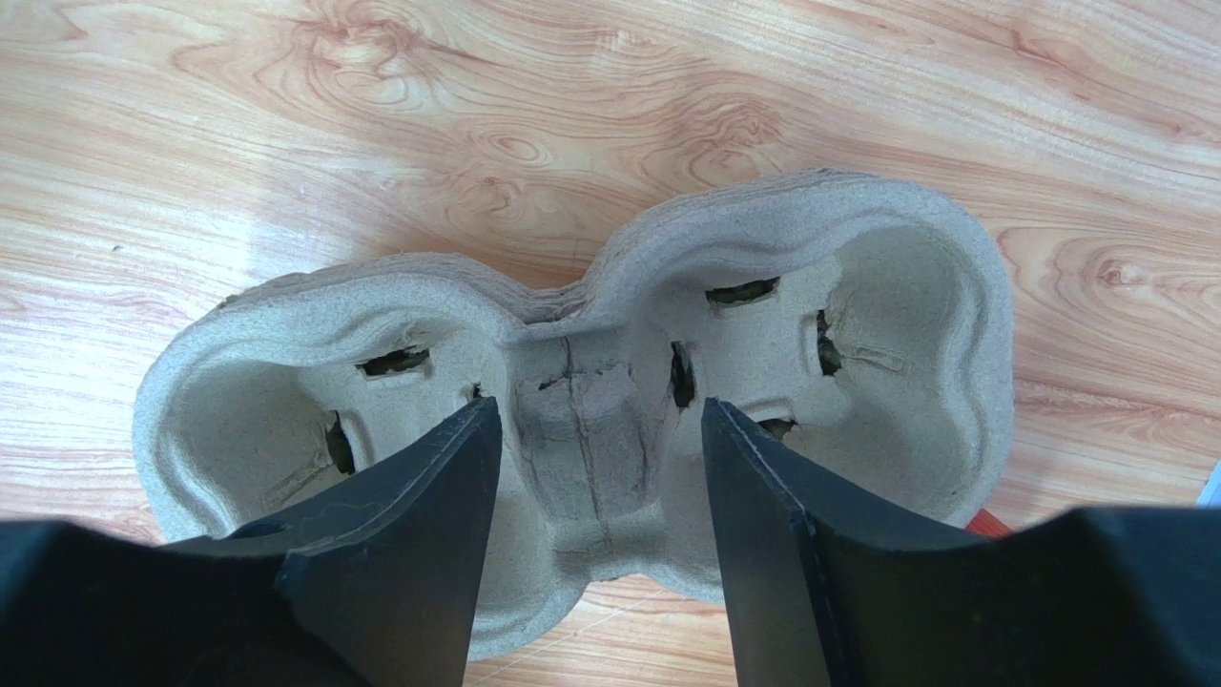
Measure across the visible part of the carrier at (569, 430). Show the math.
Real size ≈ 21.8 cm
Opposite edges: (155, 513), (1012, 342)
Size in the image = √((1012 − 155)² + (513 − 342)²) = 874 px
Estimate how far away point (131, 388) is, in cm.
21.3
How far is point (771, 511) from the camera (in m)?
0.09
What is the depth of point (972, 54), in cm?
20.6
